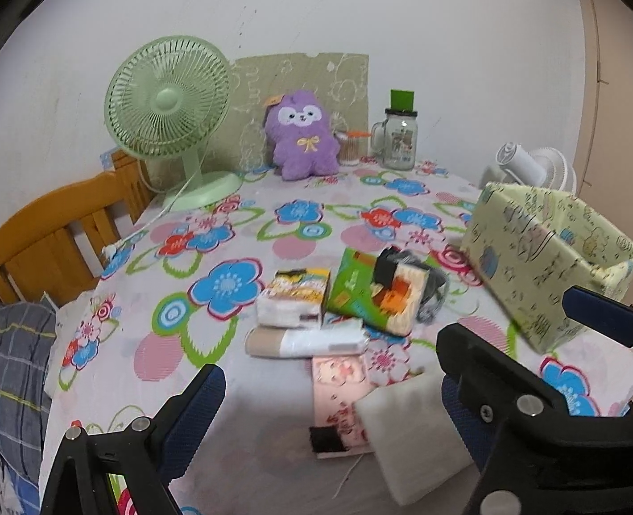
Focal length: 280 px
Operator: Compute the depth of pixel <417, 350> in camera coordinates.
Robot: About 200 mm from the camera.
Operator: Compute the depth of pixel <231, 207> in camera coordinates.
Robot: About 456 mm from the camera.
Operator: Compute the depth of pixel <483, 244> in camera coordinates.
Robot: About 250 mm from the camera.
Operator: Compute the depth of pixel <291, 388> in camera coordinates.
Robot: About 182 mm from the camera.
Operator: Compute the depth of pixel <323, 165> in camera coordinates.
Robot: About 535 mm from the camera.
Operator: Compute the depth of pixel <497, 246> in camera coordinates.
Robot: About 227 mm from the camera.
